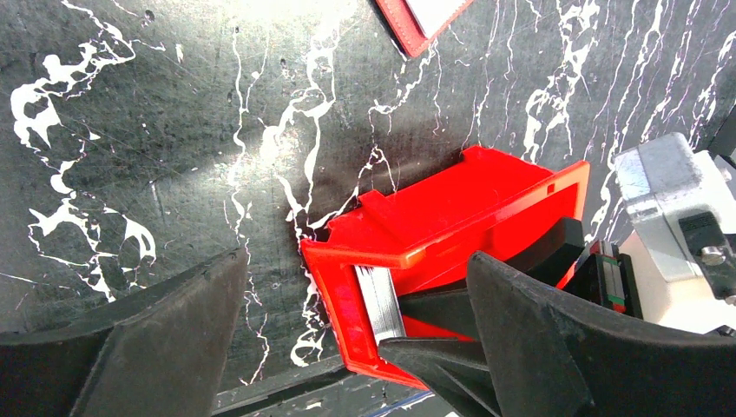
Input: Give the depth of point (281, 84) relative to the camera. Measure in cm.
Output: 20.7 cm.
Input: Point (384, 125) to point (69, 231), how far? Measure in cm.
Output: 18.6 cm.
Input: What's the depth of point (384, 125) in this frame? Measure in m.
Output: 0.247 m.
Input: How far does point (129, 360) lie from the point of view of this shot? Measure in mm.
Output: 76 mm.
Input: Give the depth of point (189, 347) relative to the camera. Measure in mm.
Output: 102 mm.
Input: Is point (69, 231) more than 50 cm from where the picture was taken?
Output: No.
